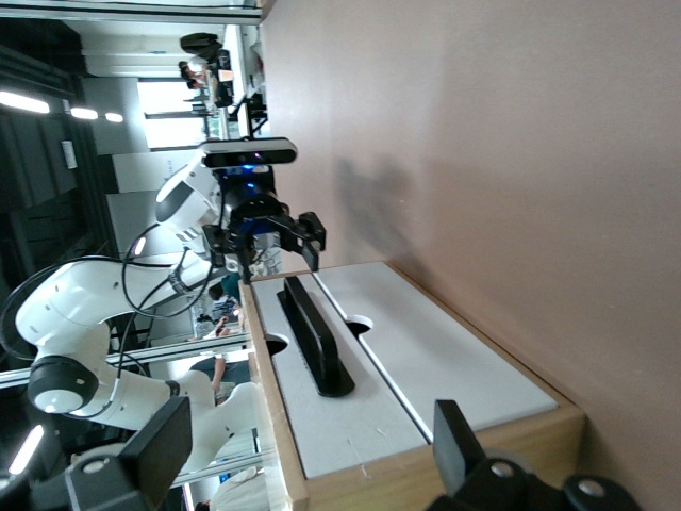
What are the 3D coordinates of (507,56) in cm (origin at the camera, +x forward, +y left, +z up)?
(30.8, -12.4, 15.1)

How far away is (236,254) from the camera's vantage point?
50.6 cm

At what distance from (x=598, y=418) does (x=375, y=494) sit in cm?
15.8

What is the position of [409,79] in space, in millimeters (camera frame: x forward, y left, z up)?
(460, -74, 200)

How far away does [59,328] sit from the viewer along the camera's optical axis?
2.102 ft

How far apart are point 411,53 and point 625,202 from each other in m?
0.300

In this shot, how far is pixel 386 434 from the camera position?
25.8 centimetres

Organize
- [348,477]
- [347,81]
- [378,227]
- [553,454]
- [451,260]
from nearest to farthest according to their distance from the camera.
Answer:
1. [348,477]
2. [553,454]
3. [451,260]
4. [378,227]
5. [347,81]

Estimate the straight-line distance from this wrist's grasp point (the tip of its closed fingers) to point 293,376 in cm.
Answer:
16.3

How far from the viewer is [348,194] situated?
72.0cm

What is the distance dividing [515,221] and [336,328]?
0.603ft

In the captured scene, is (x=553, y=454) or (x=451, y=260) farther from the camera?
(x=451, y=260)

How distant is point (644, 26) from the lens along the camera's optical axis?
21.0cm

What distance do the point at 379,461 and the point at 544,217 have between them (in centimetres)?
19.9

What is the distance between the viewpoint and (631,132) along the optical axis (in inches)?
8.80

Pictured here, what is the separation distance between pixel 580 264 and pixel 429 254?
20.9 cm

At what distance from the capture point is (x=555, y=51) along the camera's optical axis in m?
0.265

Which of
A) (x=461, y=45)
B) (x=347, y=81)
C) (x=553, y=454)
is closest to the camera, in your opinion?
(x=553, y=454)

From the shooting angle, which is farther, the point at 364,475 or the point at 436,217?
the point at 436,217

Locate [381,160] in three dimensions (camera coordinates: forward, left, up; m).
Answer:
(0.567, -0.052, 0.133)

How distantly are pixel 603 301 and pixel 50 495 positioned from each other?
0.929ft

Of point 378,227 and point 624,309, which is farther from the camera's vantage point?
point 378,227

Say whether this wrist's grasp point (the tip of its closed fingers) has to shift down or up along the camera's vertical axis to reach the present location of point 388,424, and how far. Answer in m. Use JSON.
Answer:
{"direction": "down", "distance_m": 0.049}

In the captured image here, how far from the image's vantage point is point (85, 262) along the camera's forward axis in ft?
2.109

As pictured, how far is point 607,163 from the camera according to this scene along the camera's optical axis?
0.787 feet

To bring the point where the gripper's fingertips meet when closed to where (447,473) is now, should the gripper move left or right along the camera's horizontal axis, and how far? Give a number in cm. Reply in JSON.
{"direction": "right", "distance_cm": 4.4}

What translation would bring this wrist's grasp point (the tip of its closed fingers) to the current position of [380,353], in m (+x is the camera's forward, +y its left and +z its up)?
(0.179, -0.042, -0.021)
